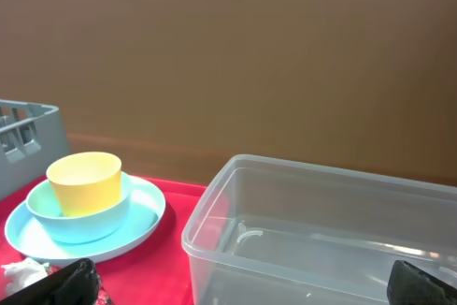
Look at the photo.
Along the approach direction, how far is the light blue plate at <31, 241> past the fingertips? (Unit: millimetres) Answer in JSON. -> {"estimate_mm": 204}
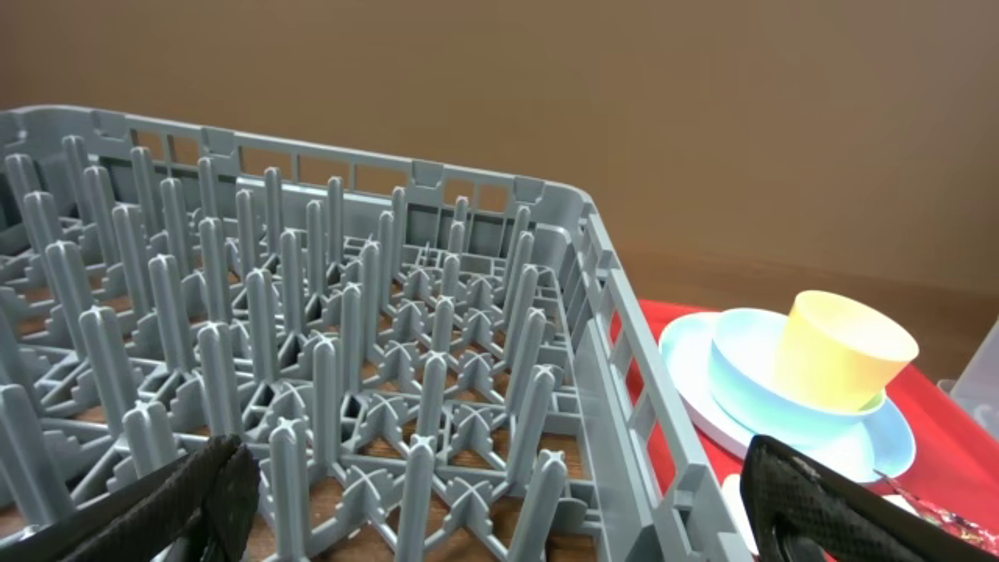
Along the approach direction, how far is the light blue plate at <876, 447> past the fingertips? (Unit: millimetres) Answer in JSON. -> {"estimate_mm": 199}
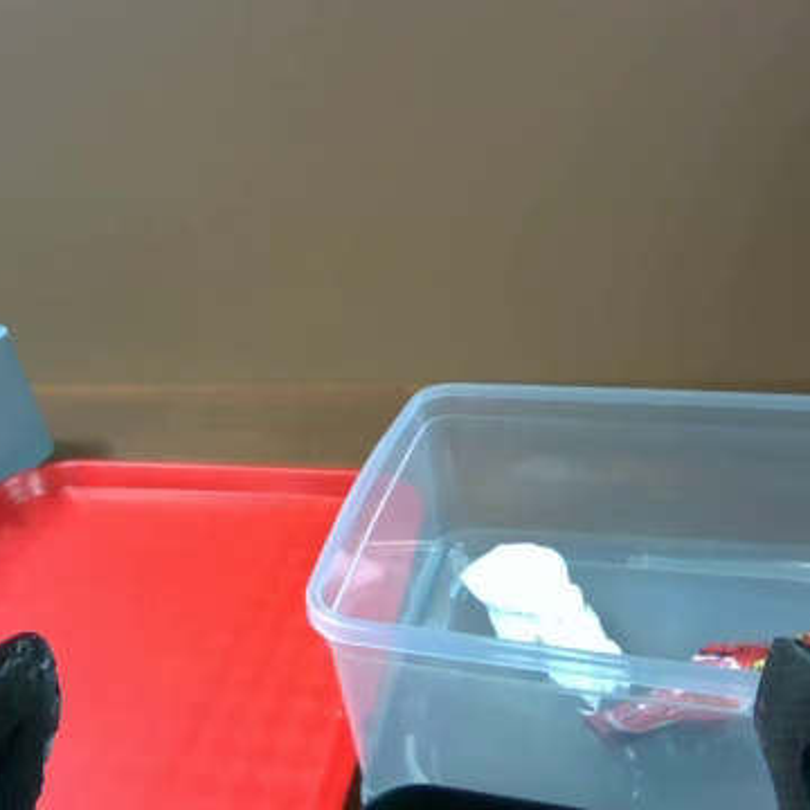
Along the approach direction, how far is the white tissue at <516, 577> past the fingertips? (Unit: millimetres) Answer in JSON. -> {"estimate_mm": 202}
